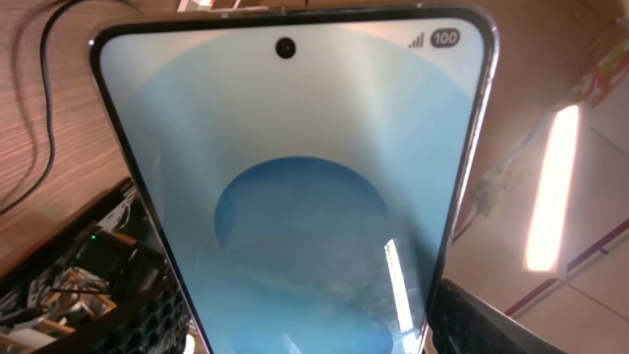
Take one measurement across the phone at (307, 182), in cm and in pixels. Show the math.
True size ≈ 7.5 cm
Endpoints: (140, 188), (465, 178)
Apparent size = sqrt((465 - 140)^2 + (188 - 178)^2) = 325 px
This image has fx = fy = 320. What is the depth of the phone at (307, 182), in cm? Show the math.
Distance from the camera = focal length * true size / apparent size = 320 * 7.5 / 325 = 7.4 cm
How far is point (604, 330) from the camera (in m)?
2.47
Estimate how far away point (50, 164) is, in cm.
34.0
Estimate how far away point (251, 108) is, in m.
0.07
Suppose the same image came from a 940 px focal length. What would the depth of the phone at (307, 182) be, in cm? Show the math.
Distance from the camera = focal length * true size / apparent size = 940 * 7.5 / 325 = 21.7 cm
